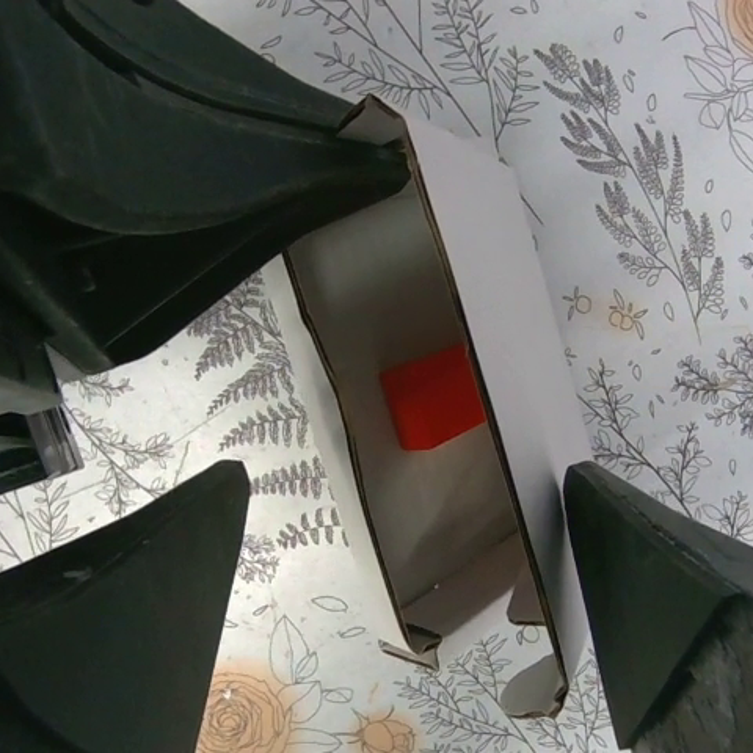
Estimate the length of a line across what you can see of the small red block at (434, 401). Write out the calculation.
Physical span ≈ 2.4 cm
Edge pixels: (420, 359), (447, 439)
Span in the image = √((447 - 420)² + (439 - 359)²) = 84 px
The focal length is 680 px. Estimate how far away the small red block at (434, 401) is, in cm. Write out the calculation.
Depth = focal length · physical span / span in the image = 680 · 2.4 / 84 = 19.4 cm
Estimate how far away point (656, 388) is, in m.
0.239
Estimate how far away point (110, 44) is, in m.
0.080
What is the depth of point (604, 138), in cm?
22.8
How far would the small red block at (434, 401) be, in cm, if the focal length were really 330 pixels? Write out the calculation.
Depth = focal length · physical span / span in the image = 330 · 2.4 / 84 = 9.4 cm
